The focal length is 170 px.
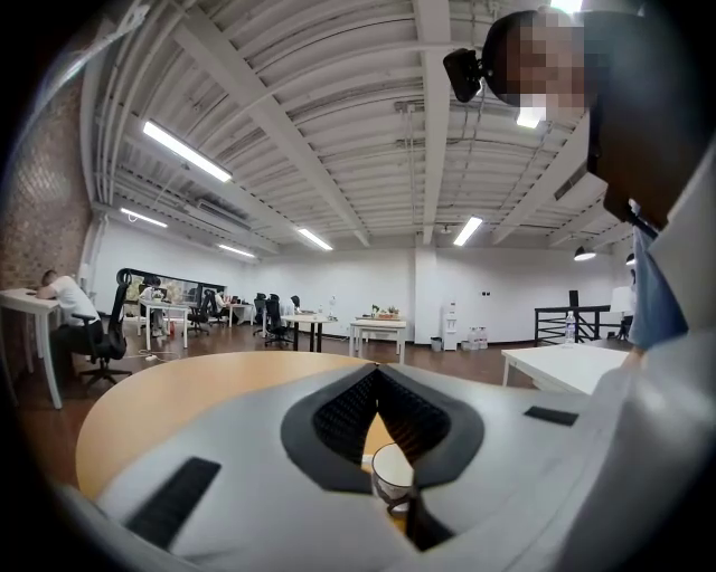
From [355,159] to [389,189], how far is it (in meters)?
0.860

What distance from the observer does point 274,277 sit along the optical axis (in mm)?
5300

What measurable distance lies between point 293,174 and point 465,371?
4.213m

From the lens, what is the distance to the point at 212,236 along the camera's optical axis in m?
3.984

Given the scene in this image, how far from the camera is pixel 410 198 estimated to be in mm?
2862

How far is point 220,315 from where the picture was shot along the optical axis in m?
4.235

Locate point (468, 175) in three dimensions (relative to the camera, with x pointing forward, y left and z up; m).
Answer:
(2.061, -1.574, 1.638)

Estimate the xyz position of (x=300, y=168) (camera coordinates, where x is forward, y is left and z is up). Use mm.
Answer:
(1849, 820, 1493)

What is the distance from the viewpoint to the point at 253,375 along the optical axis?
505mm

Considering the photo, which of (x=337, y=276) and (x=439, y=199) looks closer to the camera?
(x=439, y=199)

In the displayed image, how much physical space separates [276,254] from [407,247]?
4.298 meters

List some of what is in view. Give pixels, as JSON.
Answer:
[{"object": "cup", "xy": [392, 475]}]

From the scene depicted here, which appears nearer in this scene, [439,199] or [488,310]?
[439,199]

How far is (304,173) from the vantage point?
1.954 meters

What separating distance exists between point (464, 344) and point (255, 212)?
18.078 ft

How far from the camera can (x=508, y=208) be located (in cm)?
260.1

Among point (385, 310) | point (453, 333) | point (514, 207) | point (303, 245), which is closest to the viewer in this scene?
point (514, 207)

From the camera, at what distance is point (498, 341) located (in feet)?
11.924
